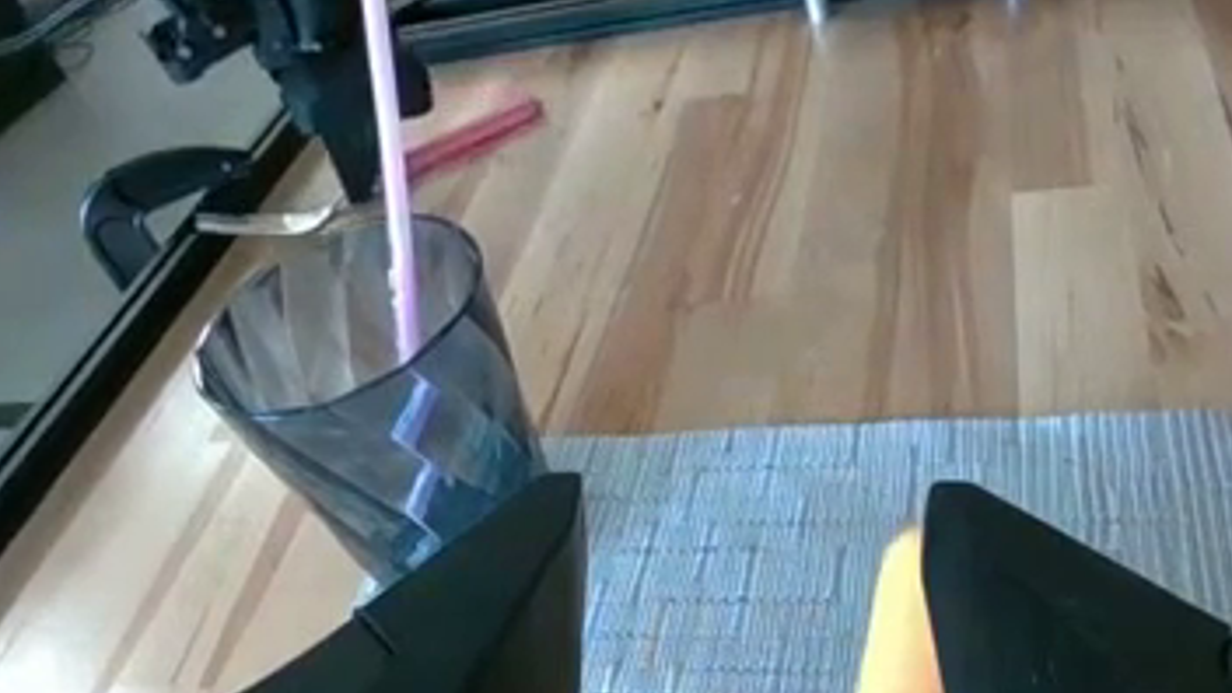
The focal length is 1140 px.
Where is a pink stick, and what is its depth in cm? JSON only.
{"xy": [379, 19], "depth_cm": 36.6}
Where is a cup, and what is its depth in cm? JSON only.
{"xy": [397, 439], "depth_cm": 33.0}
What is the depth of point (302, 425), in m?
0.320
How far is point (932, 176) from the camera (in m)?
0.545
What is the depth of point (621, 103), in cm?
68.4
